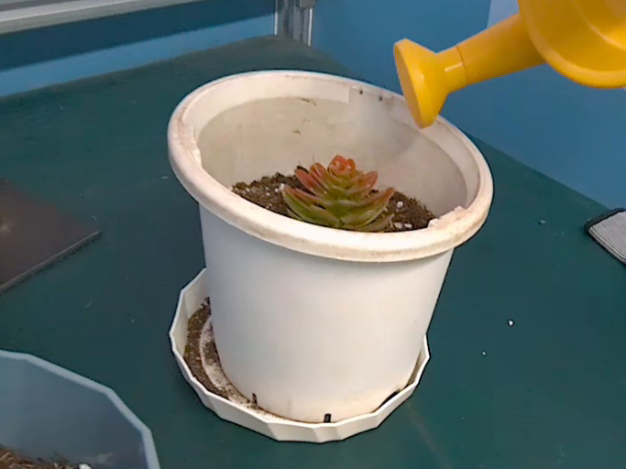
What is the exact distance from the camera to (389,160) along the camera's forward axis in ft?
1.302

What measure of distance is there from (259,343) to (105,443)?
0.120m

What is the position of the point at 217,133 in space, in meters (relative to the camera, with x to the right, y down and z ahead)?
(-0.046, -0.046, 0.364)

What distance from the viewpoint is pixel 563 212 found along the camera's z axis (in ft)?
1.950

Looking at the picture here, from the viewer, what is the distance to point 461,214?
0.972 feet

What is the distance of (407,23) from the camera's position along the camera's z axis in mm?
759

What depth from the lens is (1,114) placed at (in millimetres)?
609

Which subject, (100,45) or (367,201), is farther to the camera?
(100,45)

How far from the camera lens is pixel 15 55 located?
63.4 cm

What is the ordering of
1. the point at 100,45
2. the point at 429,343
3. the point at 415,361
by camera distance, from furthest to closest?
the point at 100,45 → the point at 429,343 → the point at 415,361

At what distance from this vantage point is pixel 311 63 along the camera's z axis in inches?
30.86

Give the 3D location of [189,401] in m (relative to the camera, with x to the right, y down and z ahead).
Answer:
(-0.070, 0.094, 0.378)

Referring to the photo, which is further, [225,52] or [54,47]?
[225,52]

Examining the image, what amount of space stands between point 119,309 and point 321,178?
0.166 m

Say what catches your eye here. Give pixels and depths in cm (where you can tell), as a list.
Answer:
- succulent (337, 193): 34.4 cm
- watering can (623, 17): 26.3 cm
- outer soil (266, 193)
- white pot (319, 321): 31.5 cm
- spout (422, 79): 33.8 cm

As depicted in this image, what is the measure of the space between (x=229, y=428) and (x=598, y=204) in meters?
0.452

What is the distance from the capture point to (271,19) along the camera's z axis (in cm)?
82.4

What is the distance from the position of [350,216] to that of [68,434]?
16.3cm
